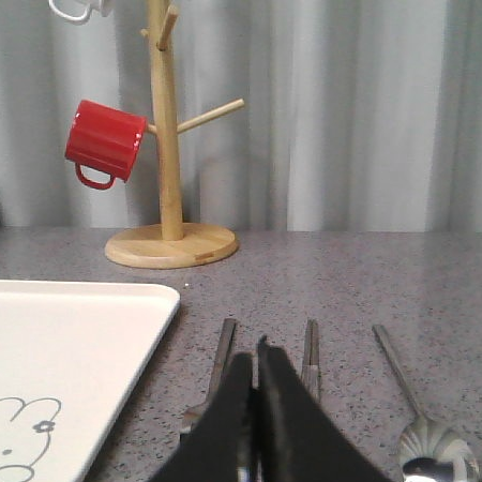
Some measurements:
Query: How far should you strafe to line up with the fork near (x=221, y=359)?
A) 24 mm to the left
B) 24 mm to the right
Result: A) 24 mm to the left
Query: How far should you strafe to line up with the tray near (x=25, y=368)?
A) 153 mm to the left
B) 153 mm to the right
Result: A) 153 mm to the left
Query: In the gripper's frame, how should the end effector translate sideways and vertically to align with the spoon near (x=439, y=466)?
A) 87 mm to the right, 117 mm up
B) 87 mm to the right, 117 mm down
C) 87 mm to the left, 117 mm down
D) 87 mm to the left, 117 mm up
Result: B) 87 mm to the right, 117 mm down
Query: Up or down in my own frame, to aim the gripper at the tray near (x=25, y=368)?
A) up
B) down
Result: B) down
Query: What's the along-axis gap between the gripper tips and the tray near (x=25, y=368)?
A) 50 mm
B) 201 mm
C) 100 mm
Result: B) 201 mm
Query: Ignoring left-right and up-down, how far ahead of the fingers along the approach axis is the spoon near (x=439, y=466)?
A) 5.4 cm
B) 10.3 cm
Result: B) 10.3 cm
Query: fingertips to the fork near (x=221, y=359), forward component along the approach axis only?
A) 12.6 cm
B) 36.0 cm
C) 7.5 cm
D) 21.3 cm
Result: D) 21.3 cm
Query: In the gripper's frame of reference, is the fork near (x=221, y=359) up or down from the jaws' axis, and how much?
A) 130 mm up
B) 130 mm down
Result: B) 130 mm down
